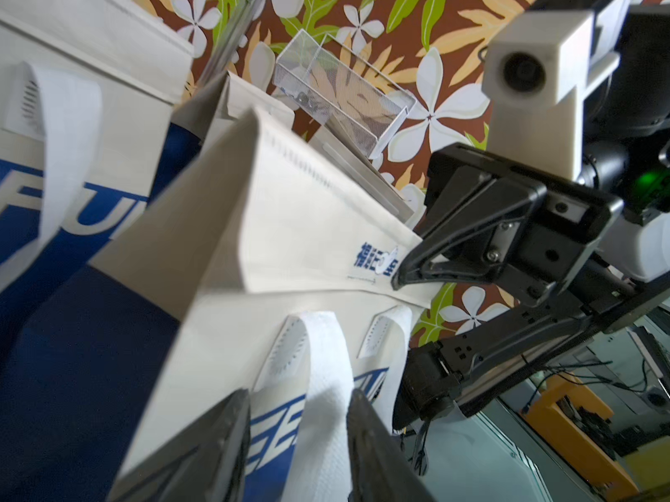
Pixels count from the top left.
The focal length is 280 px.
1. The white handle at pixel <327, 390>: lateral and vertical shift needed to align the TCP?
0.9 cm right, 0.4 cm up.
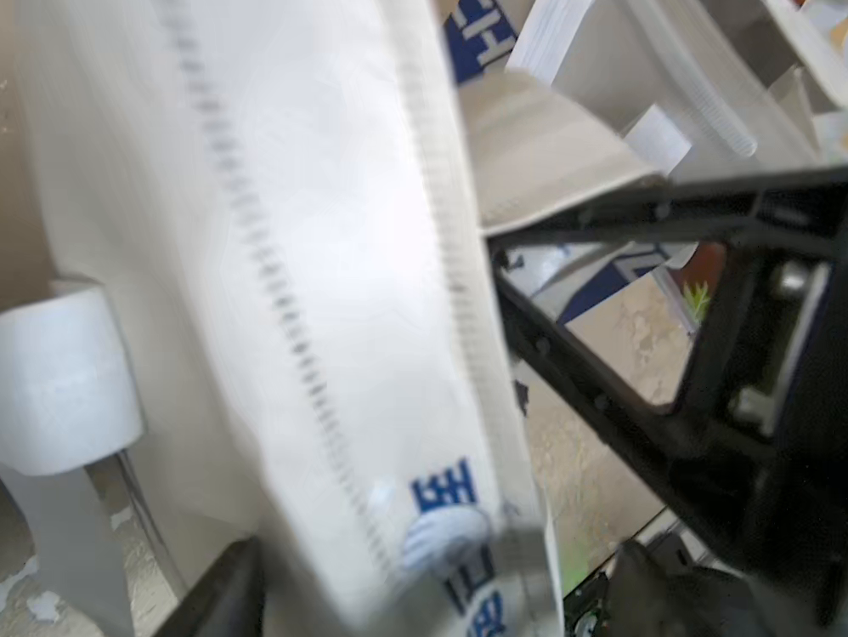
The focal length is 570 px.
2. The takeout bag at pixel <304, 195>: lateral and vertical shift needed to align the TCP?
1.7 cm left, 6.2 cm up.
